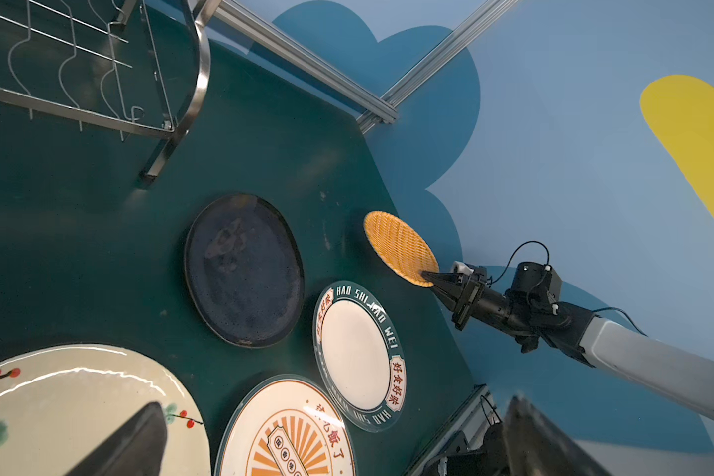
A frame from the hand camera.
Input: In standard image coordinates, is the x value of the black plate at pixel 240,261 greater than half the image width?
A. no
B. yes
Output: A.
Input: If only the right half of the picture were kept, would the part of the cream floral plate at pixel 31,413 be cropped out?
A. yes
B. no
Output: A.
